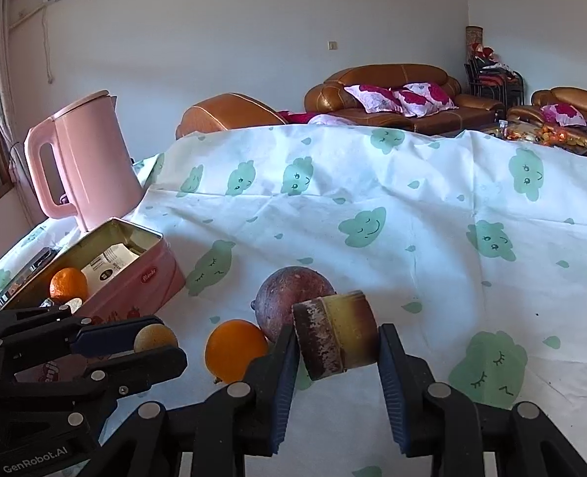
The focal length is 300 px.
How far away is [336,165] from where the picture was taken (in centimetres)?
36.8

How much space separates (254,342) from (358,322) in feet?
0.244

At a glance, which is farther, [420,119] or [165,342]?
[420,119]

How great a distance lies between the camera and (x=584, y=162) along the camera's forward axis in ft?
0.736

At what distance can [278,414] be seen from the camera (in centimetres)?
7.3

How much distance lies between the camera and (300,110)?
266.7 centimetres

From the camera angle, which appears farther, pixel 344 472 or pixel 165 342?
pixel 165 342

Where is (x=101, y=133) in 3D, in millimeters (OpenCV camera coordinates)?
(-315, -170, 393)

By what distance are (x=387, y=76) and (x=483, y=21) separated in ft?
7.548

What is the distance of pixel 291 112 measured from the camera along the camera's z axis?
2.639 metres

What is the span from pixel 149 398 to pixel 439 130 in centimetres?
264.0

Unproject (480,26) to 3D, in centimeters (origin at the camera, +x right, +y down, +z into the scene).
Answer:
(253.1, -317.1, 294.3)

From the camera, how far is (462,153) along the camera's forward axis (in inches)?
11.47

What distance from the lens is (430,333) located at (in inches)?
6.58

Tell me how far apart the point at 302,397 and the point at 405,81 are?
3.243 meters

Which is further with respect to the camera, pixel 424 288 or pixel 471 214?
pixel 471 214

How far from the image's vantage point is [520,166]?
0.847 feet
